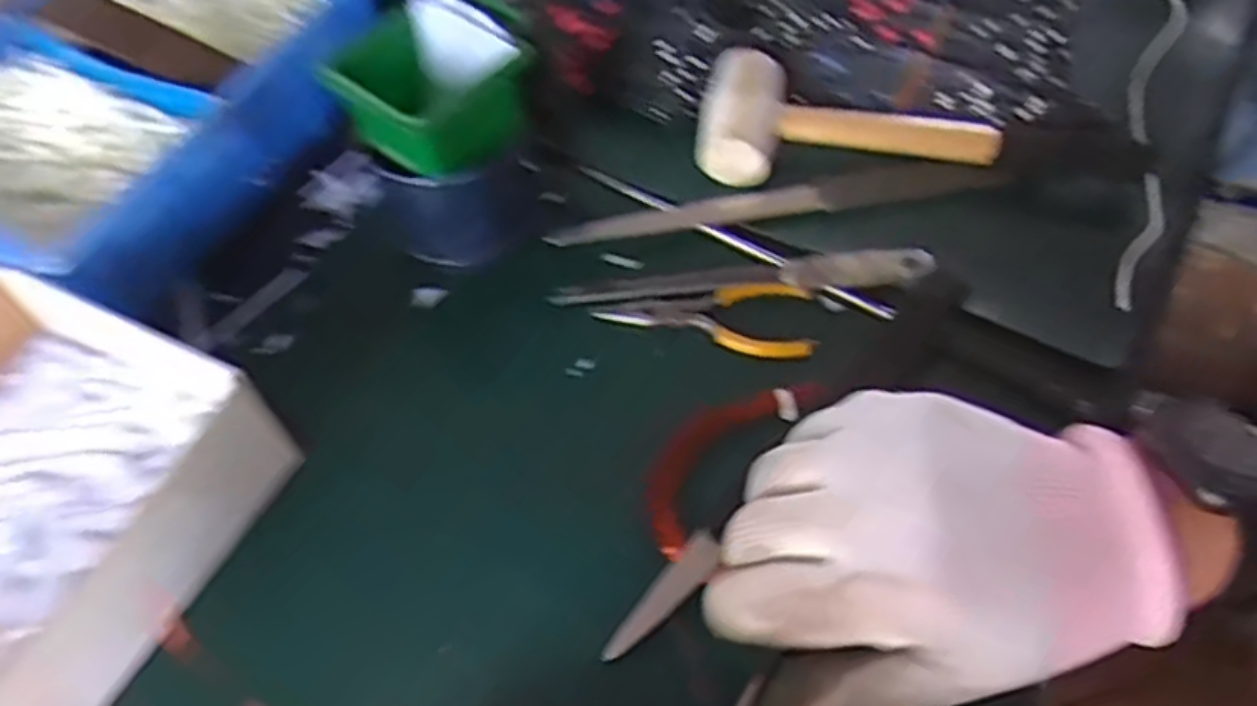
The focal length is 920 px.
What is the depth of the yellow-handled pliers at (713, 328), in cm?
52.1
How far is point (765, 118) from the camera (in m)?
0.542
